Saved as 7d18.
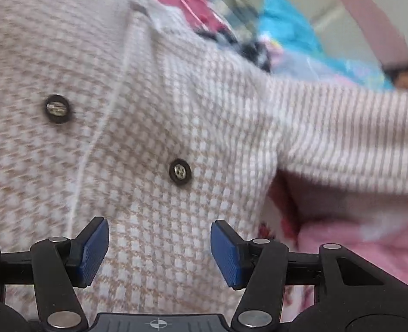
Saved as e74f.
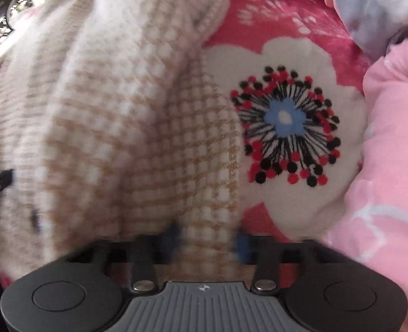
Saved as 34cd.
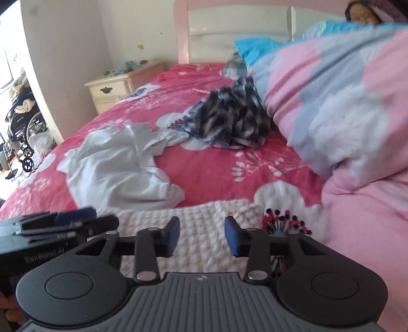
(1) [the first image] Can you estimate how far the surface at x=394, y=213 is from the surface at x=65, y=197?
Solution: 0.423 meters
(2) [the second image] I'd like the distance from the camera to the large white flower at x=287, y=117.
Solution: 0.176 meters
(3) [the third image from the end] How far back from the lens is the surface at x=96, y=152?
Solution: 0.240 meters
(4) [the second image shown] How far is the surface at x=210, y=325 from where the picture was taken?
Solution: 0.039 meters
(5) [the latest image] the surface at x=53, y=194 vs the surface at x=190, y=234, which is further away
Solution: the surface at x=53, y=194
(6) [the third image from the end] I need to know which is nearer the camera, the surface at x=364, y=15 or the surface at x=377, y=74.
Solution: the surface at x=377, y=74
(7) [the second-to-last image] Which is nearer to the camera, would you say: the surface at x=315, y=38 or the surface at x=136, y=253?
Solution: the surface at x=136, y=253
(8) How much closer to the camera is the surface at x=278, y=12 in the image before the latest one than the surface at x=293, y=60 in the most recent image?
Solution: 0.048 meters
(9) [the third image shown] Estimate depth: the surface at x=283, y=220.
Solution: 0.279 meters
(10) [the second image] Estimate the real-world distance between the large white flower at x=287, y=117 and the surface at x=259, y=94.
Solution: 0.034 meters
